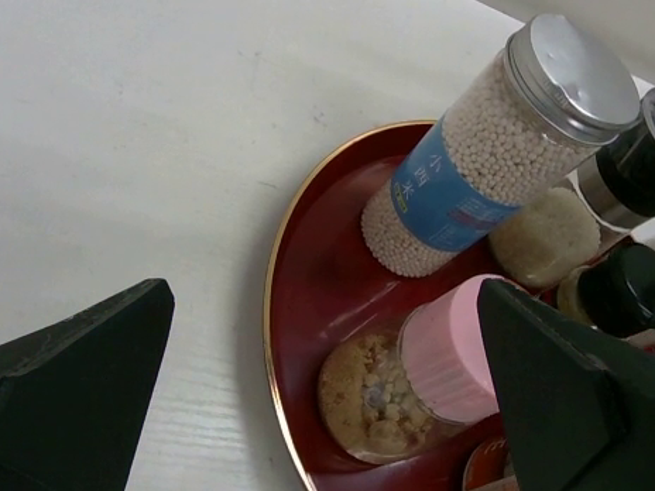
If I'm looking through this camera, how far away is the pink-capped jar @ (442, 357)? Give it in cm. Digits only.
=> 18.7
If I'm looking through this camera, how far away is point (603, 182)? Give it in cm. Digits only.
=> 28.2
If I'm looking through this camera, how far away is point (428, 380)? Give it in cm. Digits only.
=> 19.4
If I'm looking through this camera, how far away is point (64, 138)? Give it in cm. Digits only.
=> 28.0
